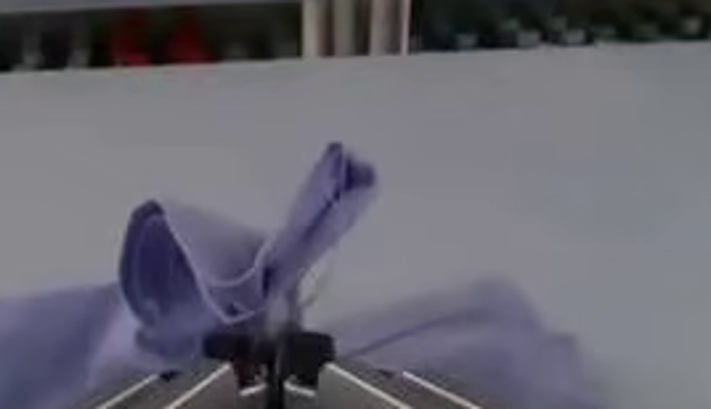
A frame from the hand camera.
Is it the surface at (46, 203) or the surface at (192, 94) that's farther from the camera?
the surface at (192, 94)

How much distance separates the camera from the surface at (102, 232)?
39.0 centimeters

Could you tell me how far apart the surface at (691, 35) and the surface at (102, 232) really are?
119.0 centimeters

